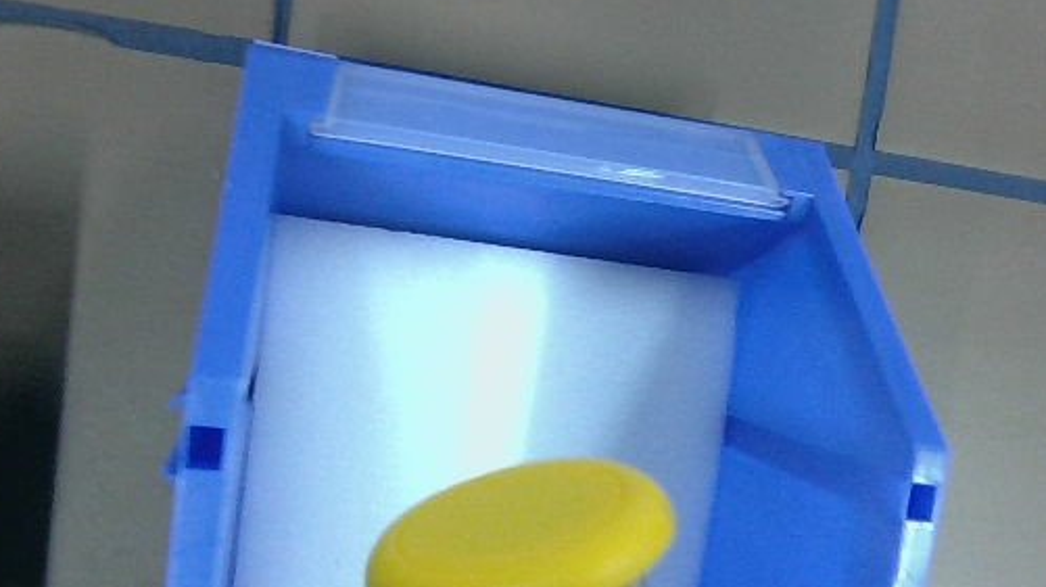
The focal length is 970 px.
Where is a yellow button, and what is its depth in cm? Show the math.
Pixel: (529, 550)
Edges: (374, 552), (662, 552)
Size in pixels = 662 - 374 = 288 px
Actual size: about 4.2 cm
Distance = focal length * actual size / size in pixels = 970 * 4.2 / 288 = 14.1 cm
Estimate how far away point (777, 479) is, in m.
0.329
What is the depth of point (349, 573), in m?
0.345
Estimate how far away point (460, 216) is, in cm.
32.8
